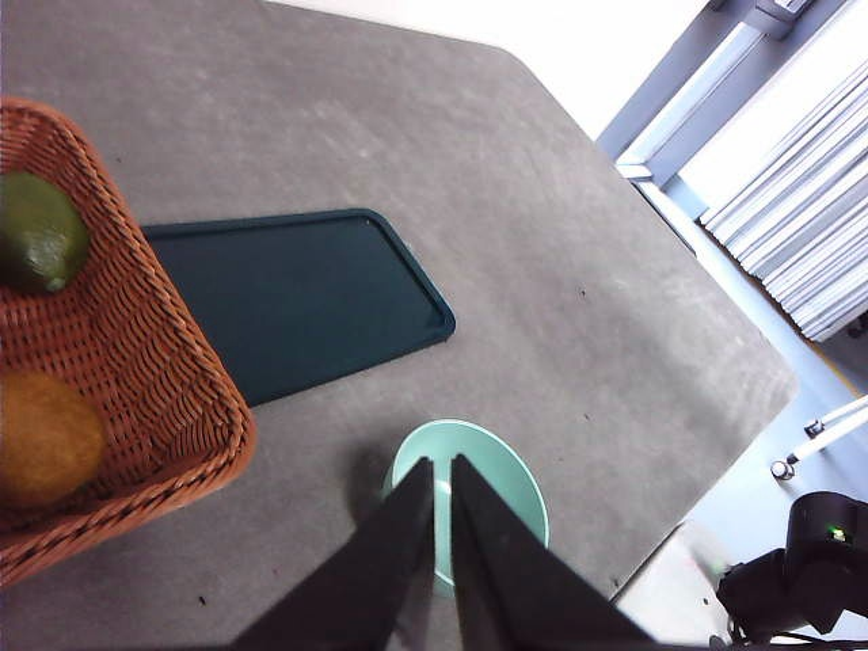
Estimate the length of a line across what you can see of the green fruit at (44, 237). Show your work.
Actual span ≈ 6.8 cm
Endpoints: (44, 181), (44, 292)
Span in the image = 292 − 181 = 111 px
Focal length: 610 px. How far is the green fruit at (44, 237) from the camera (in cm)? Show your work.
Distance = focal length × actual span / span in the image = 610 × 6.8 / 111 = 37.4 cm
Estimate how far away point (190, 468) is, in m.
0.31
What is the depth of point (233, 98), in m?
0.63
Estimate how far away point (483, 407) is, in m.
0.54
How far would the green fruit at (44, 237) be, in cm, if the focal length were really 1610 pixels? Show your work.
Distance = focal length × actual span / span in the image = 1610 × 6.8 / 111 = 98.6 cm
